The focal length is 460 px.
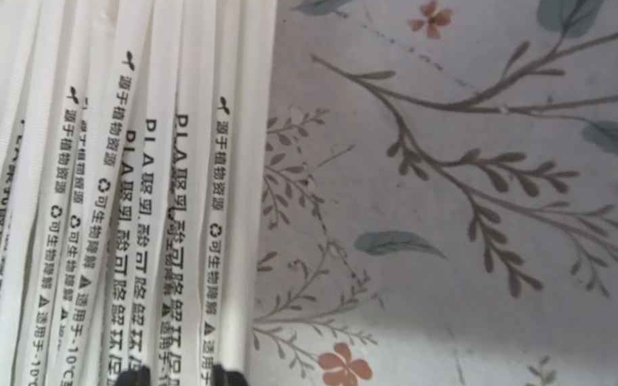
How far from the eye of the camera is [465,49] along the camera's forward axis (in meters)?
0.151

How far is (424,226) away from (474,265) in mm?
17

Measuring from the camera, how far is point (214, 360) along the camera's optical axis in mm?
151

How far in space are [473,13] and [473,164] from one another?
0.042 m

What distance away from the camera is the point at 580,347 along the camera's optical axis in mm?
156

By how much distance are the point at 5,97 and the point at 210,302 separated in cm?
9.8

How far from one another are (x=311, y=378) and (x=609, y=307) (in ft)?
0.272

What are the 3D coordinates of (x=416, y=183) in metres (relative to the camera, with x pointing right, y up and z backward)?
(0.030, 0.004, -0.153)

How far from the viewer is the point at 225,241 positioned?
15.2 cm

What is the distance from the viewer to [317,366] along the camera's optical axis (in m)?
0.156

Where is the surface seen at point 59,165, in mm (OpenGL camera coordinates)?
(-84, 8, -139)

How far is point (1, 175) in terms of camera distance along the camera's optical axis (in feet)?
0.456

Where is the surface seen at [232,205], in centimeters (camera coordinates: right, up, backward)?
(-2.6, -0.4, -15.1)

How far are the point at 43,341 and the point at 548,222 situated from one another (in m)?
0.162

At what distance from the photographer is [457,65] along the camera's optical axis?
151 mm

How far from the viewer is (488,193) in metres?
0.153

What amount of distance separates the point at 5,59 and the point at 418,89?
0.138 metres

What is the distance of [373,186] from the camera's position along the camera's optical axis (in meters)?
0.153
